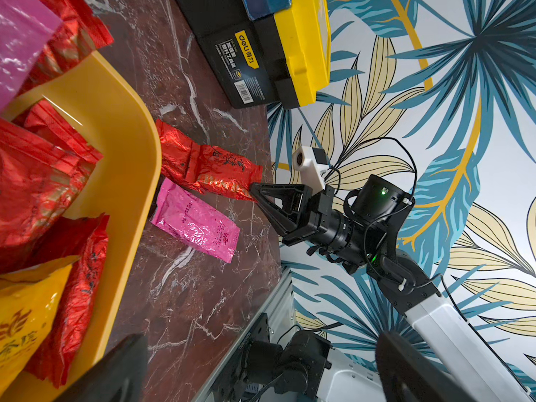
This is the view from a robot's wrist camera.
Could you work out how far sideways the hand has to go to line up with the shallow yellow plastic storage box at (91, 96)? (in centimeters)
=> left 13.2 cm
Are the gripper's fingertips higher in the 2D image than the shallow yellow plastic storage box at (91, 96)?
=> no
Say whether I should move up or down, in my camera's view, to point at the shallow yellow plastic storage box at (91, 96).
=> up
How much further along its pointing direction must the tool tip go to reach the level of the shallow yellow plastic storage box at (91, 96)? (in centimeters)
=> about 14.3 cm
